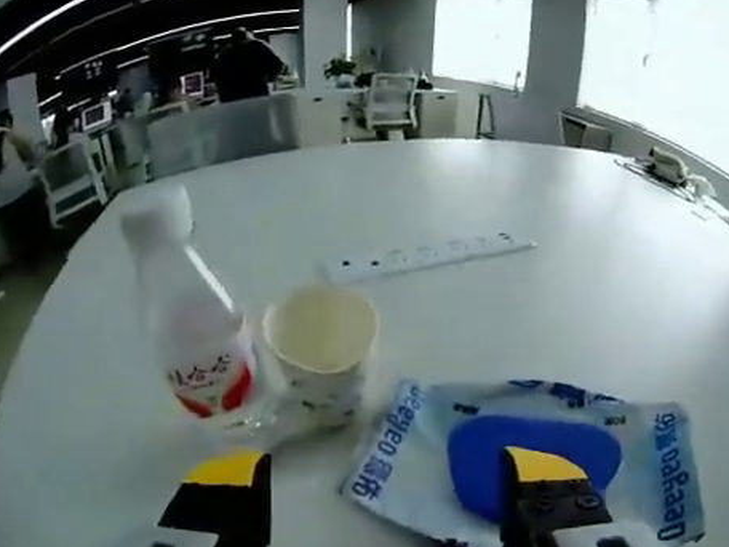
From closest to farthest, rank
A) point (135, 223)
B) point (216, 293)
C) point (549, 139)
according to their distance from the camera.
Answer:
point (135, 223) → point (216, 293) → point (549, 139)

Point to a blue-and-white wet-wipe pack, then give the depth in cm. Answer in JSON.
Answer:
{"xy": [480, 458], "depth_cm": 17.0}

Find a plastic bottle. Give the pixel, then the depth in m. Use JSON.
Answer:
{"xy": [192, 335], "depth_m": 0.135}

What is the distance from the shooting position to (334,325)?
0.225 m

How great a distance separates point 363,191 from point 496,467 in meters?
0.494

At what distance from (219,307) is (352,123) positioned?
10.930 ft

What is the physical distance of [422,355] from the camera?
275 mm

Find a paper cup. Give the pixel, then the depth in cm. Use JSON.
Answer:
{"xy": [320, 346], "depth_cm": 23.3}

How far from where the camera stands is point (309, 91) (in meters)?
2.838

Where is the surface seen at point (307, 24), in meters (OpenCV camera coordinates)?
(-0.948, -3.944, 4.223)

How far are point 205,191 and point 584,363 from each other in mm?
694

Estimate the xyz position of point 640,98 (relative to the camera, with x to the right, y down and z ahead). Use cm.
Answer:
(189.7, -132.2, 154.6)

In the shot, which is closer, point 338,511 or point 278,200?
point 338,511

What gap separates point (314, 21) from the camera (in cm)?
422.5

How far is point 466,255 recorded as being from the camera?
405 mm

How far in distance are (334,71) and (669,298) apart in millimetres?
3505

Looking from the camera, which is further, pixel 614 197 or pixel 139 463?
pixel 614 197

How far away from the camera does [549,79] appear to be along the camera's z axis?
2249mm

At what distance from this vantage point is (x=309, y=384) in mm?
177

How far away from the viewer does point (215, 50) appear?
7.489ft
